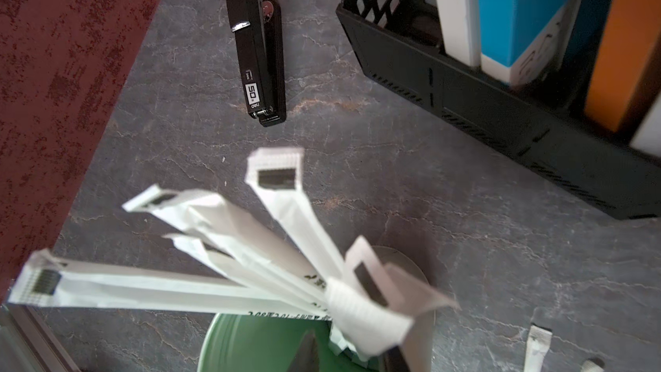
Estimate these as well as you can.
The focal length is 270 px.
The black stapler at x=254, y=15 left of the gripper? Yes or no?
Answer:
Yes.
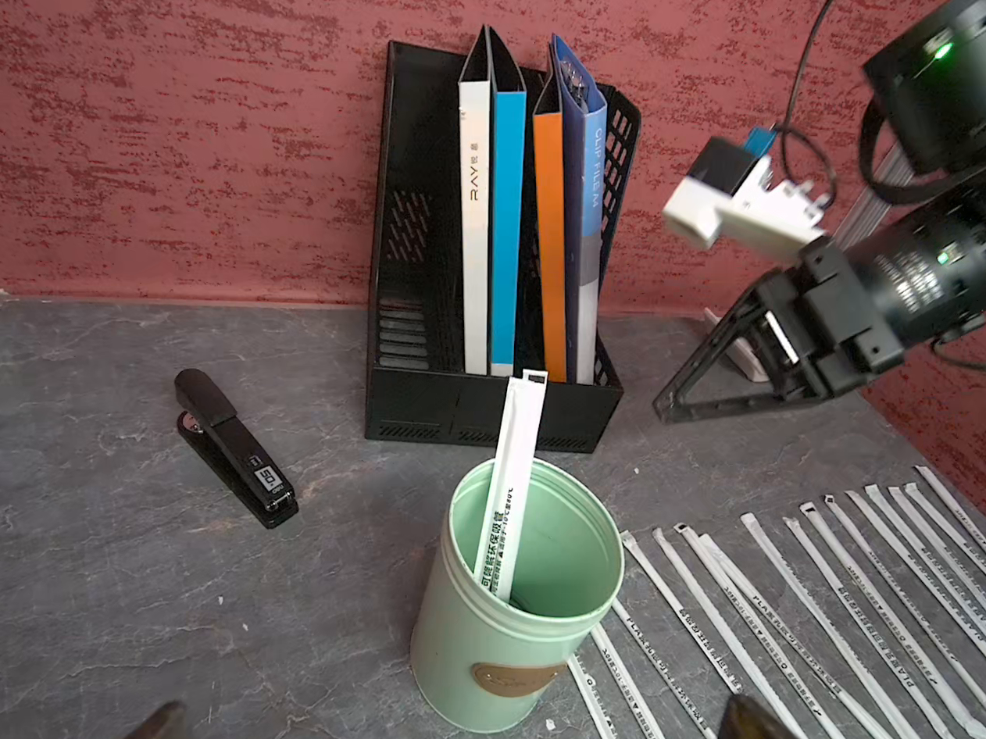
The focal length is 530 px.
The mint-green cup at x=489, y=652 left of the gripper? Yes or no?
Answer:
No.
